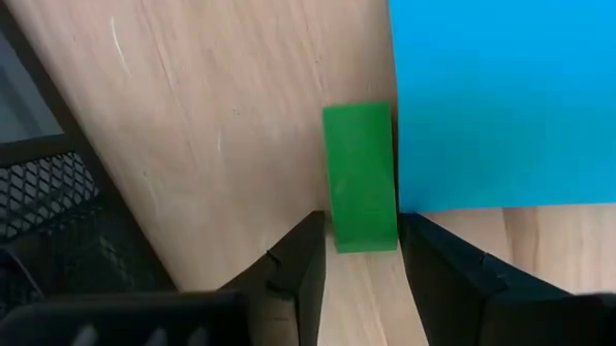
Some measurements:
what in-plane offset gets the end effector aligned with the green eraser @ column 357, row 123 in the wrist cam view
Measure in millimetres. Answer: Left 3 mm / up 34 mm.
